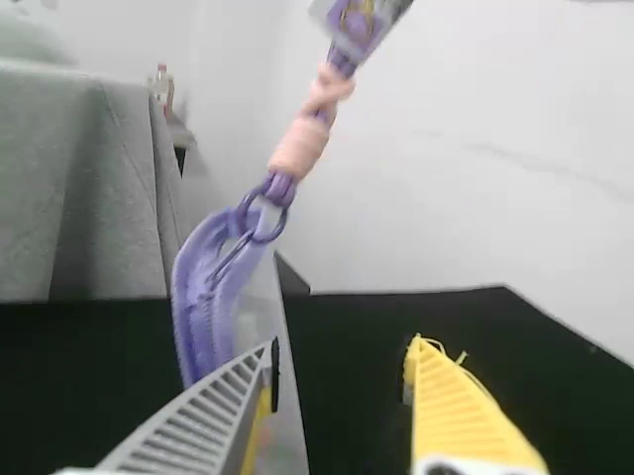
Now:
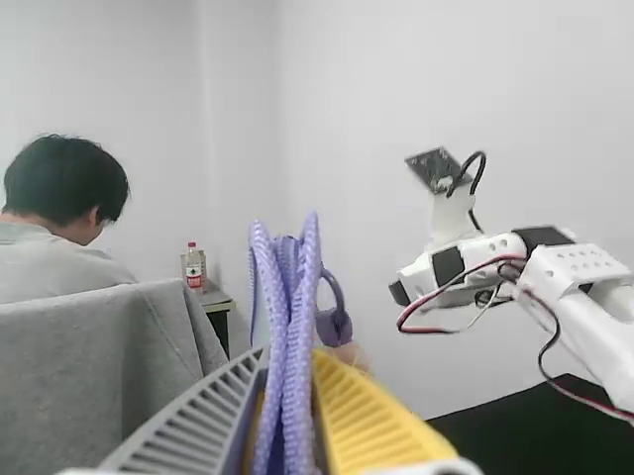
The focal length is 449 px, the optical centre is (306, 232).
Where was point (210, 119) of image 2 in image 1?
out of view
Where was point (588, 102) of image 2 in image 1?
out of view
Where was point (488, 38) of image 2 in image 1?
out of view
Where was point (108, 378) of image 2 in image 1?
[51, 168]
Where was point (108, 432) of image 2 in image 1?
[45, 224]
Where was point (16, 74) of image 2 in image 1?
out of view
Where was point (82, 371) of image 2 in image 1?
[23, 152]
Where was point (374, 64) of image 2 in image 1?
out of view
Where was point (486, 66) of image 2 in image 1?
out of view
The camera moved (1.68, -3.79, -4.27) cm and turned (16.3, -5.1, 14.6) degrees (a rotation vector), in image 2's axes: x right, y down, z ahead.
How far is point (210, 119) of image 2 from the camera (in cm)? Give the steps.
In image 1: out of view, so can't triangulate
Depth by eye ≈ 210.5 cm
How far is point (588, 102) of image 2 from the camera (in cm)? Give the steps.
In image 1: out of view, so can't triangulate
Depth by eye ≈ 77.1 cm
